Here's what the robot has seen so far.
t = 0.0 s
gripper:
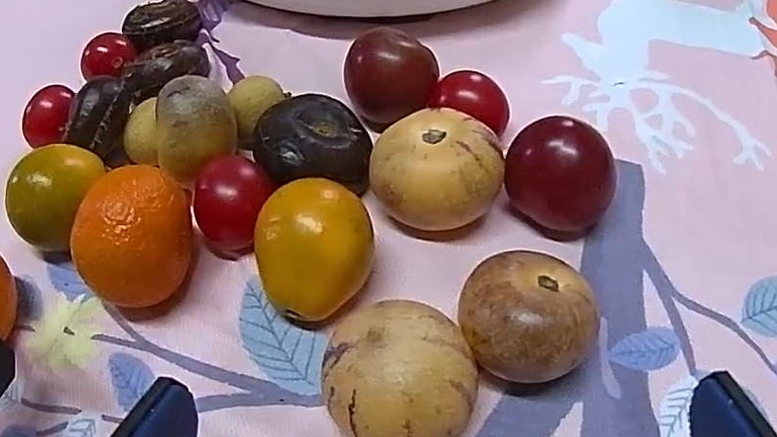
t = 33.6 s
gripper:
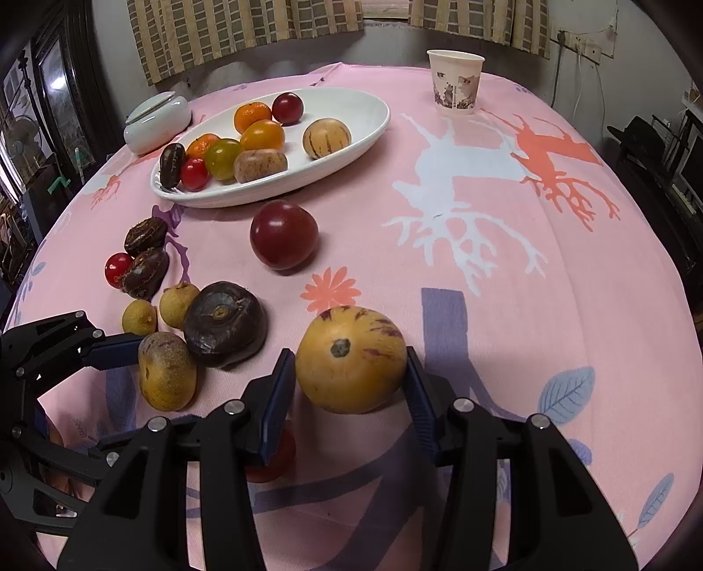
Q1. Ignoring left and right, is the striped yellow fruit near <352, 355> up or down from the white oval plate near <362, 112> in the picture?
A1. down

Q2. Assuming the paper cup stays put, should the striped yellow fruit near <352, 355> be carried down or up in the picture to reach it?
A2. up

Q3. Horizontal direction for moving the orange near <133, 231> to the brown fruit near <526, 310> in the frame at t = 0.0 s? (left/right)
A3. right

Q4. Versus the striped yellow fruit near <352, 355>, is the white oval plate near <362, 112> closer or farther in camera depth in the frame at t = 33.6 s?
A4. farther

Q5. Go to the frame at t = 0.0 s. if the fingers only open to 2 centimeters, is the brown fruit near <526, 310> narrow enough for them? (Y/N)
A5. N

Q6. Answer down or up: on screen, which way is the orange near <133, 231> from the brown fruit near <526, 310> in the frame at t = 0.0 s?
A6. up

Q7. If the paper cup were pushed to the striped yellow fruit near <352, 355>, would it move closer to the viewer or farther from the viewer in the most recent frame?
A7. closer

